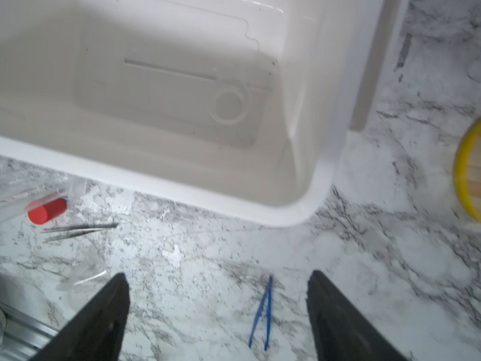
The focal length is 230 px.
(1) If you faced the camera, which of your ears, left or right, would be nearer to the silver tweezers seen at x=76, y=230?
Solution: Right.
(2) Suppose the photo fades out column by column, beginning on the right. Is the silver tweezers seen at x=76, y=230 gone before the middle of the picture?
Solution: No.
